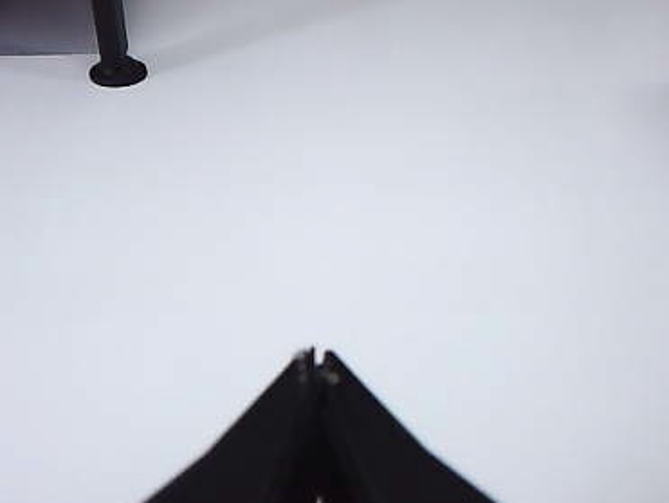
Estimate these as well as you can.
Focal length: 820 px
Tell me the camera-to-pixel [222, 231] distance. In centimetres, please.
32.2 cm
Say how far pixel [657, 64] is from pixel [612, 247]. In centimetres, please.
17.2 cm
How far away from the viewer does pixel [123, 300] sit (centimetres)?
29.0 cm
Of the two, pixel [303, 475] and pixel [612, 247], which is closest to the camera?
pixel [303, 475]
